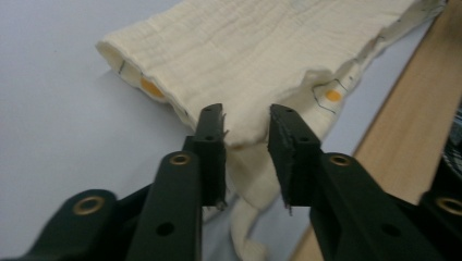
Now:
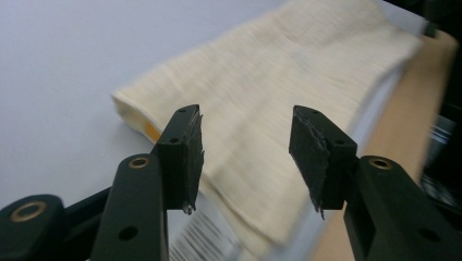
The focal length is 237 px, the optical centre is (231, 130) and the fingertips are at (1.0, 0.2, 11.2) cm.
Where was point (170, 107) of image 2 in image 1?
[168, 62]
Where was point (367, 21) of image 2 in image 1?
out of view
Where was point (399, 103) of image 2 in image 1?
[422, 65]
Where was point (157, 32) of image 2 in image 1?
out of view
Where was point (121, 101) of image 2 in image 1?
[115, 52]
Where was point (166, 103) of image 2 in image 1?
[163, 59]
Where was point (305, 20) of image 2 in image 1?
out of view
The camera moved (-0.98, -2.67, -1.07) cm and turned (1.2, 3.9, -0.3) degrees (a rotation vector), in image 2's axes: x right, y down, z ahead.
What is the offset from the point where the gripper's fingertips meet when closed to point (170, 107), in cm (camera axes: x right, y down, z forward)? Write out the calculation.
Match in image 1: (168, 62)
Lens distortion: small
With the camera's turn undone = (168, 62) rotated by (-1.2, -3.9, 0.3) degrees = (151, 66)
Disparity in y = 66 - 107 = -41 px
Pixels from centre = 66 - 130 = -64 px
Depth = (focal length * move down - pixels from centre * move ahead) / disparity = (237 * (-2.67) - (-64) * (-1.07)) / (-41) = (-632.79 - 68.48) / (-41) = -701.27 / (-41) = 17.1 cm
Right of the camera = (x - centre x) * depth / focal length = (170 - 231) * 17.1 / 237 = -4.4 cm
Down from the camera = (y - centre y) * depth / focal length = (107 - 130) * 17.1 / 237 = -1.7 cm
Offset = (right, down, depth) - fingertips = (-4.4, -1.7, 17.1) - (1.0, 0.2, 11.2) = (-5.4, -1.9, 5.9) cm
Between the fingers? no
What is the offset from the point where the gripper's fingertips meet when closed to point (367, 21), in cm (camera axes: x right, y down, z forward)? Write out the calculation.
Match in image 1: out of view, so can't triangulate
Depth by eye ~ 27.3 cm
Right of the camera ~ 15.9 cm
Down from the camera ~ -12.8 cm
Offset = (right, down, depth) - fingertips = (15.9, -12.8, 27.3) - (1.0, 0.2, 11.2) = (14.9, -13.0, 16.1) cm
Between the fingers? no
